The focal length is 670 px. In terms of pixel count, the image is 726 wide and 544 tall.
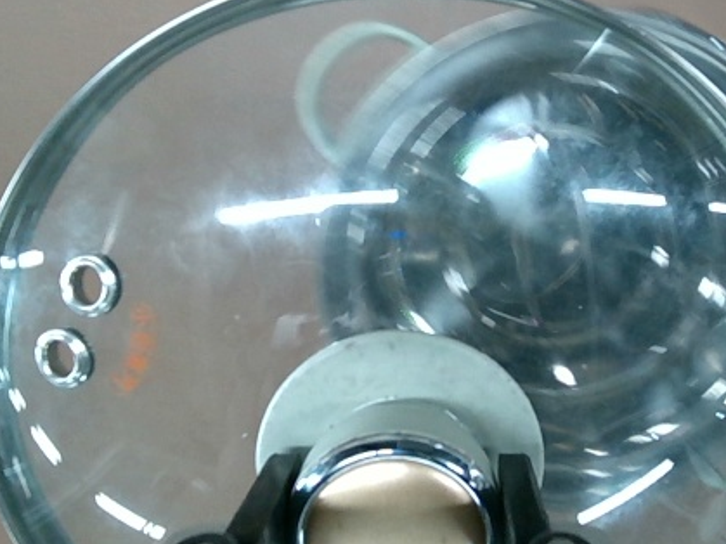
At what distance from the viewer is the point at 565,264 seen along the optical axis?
0.706ft

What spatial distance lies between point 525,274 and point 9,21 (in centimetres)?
41.0

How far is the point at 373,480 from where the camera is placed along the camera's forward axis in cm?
13.7

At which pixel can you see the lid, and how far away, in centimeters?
[401, 283], 22.3 centimeters

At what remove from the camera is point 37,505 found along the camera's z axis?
217mm

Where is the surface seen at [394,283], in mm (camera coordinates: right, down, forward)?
(11, 3, 223)

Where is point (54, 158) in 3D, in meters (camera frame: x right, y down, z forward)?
(-0.083, -0.031, 0.191)

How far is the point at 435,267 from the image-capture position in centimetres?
22.3

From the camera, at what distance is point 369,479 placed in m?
0.137

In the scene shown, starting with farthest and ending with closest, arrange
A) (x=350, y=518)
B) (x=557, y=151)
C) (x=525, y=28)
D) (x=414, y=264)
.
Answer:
(x=414, y=264)
(x=557, y=151)
(x=525, y=28)
(x=350, y=518)

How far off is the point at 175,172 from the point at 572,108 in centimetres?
12.0

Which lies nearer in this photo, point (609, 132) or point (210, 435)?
point (609, 132)

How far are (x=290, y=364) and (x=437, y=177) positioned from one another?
7.7 cm

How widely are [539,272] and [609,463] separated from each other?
0.065 metres

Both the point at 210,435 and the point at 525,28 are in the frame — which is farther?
the point at 210,435

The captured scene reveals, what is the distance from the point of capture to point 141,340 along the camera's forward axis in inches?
8.49

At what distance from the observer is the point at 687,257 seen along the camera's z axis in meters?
0.196

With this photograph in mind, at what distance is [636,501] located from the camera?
0.678 feet
